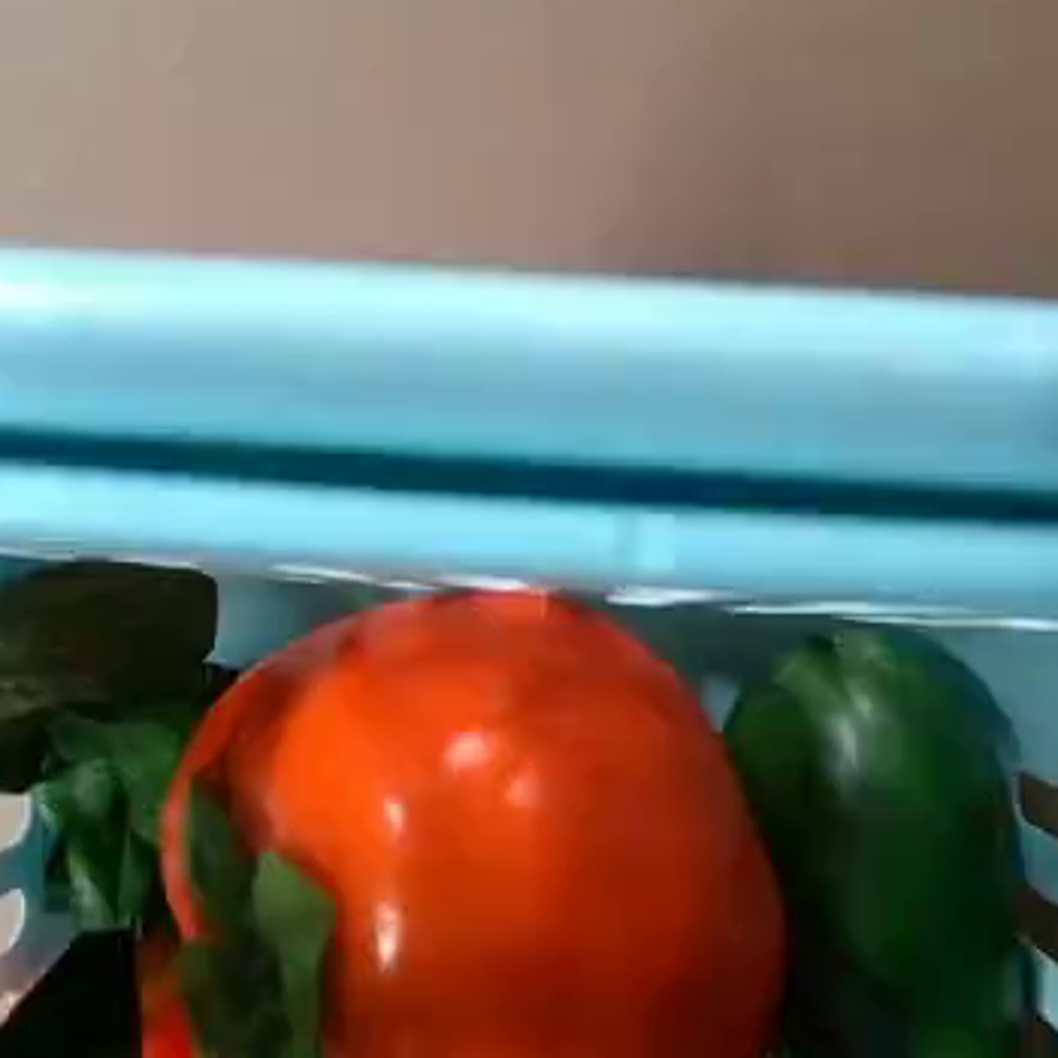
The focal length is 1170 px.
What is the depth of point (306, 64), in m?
0.20
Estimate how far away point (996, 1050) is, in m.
0.16
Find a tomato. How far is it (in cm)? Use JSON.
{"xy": [506, 793], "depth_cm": 12.4}
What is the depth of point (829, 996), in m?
0.12
